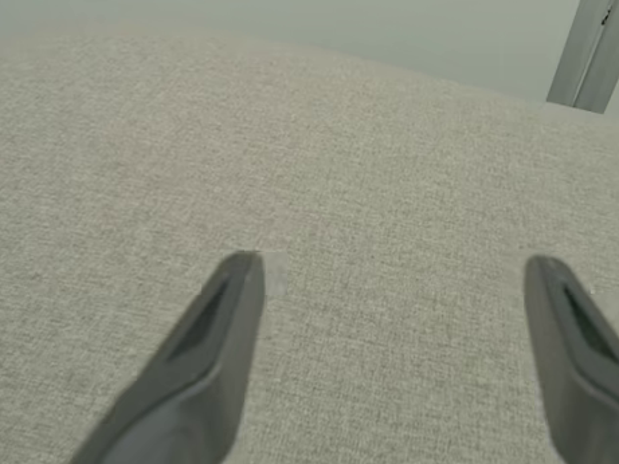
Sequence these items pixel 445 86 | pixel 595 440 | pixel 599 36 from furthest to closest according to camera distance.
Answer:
pixel 599 36, pixel 445 86, pixel 595 440

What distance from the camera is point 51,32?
45.3 cm

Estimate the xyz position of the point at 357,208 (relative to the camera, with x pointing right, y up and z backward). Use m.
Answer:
(0.023, 0.011, -0.297)

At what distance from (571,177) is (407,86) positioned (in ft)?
0.43

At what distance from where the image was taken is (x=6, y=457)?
0.19 meters

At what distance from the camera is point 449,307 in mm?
250

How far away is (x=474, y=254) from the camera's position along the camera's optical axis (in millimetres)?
277

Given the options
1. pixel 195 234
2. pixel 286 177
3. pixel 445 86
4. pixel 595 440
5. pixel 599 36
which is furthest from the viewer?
pixel 599 36

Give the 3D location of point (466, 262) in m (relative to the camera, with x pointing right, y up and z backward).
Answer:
(0.067, -0.013, -0.272)

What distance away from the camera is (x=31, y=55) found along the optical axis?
0.42 metres

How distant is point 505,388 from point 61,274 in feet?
0.54

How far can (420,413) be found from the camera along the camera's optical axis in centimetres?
21.1

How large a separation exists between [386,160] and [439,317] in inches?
4.45

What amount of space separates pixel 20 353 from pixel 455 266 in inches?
6.45

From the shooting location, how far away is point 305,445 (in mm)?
200

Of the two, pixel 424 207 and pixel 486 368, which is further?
pixel 424 207

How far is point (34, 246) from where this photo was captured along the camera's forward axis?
0.26m

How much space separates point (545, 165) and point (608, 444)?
0.30 m

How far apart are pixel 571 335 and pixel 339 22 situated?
28.82 inches

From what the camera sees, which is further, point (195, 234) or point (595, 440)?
point (195, 234)

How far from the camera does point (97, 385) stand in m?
0.21

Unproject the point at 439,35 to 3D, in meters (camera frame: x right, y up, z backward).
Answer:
(0.152, 0.228, -0.751)

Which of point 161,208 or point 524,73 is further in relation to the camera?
point 524,73
